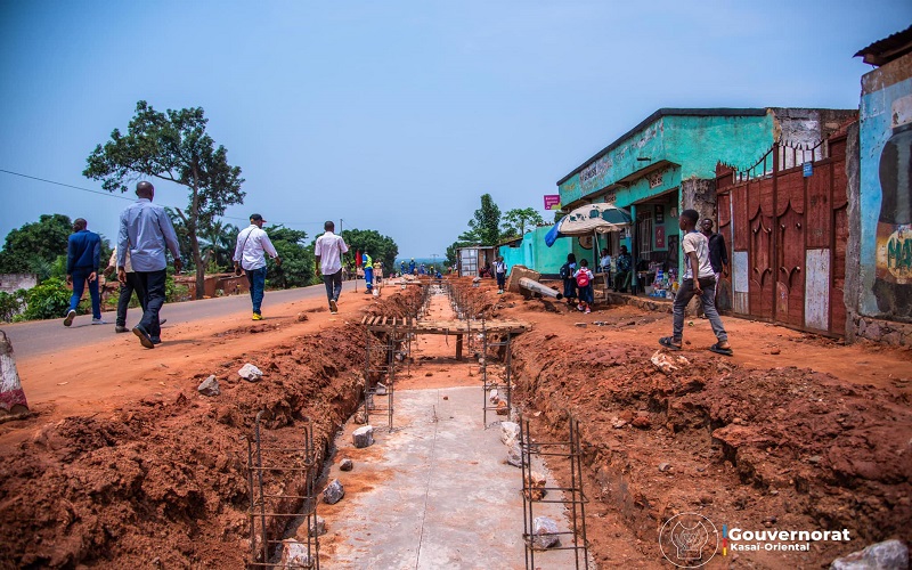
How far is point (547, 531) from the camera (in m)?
4.188
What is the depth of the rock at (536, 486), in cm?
511.3
